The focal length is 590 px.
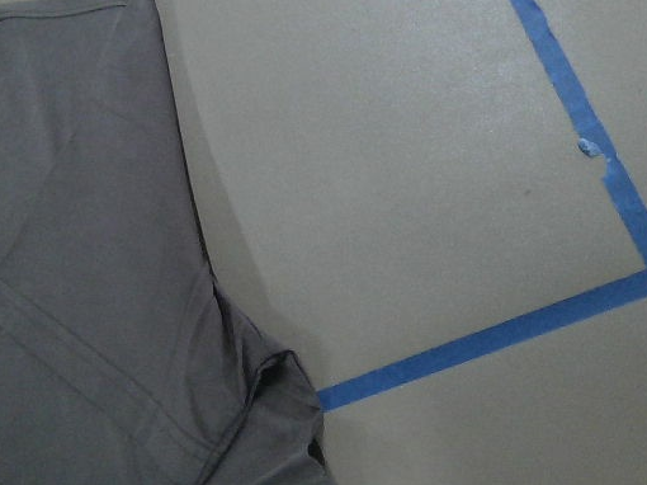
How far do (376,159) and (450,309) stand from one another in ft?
0.255

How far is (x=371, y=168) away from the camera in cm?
27.6

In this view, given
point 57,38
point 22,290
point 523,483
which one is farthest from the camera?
point 57,38

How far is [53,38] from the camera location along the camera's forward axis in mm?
354

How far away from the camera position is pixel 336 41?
11.56 inches

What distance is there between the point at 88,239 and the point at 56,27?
0.138m

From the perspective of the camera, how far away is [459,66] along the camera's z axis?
271 mm

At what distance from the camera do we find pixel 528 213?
0.823ft

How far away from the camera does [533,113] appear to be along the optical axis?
0.257 meters

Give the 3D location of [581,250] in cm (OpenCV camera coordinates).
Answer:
(10.6, 0.3, 24.2)

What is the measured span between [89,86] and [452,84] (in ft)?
0.679

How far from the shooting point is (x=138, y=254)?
307 millimetres

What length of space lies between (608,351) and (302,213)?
14.4 centimetres

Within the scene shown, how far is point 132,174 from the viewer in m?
0.318

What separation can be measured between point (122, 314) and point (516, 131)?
0.698 feet

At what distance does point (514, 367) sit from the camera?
242 mm

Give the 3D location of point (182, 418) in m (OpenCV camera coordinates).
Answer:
(-0.067, 0.084, 0.280)

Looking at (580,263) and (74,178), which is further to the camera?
(74,178)

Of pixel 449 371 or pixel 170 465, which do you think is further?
pixel 170 465

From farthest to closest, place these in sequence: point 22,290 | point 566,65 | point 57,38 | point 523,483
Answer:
point 57,38 > point 22,290 > point 566,65 > point 523,483

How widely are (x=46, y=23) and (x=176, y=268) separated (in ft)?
0.614

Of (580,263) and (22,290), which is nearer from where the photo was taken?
(580,263)

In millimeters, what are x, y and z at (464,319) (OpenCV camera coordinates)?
(60, 33, 252)
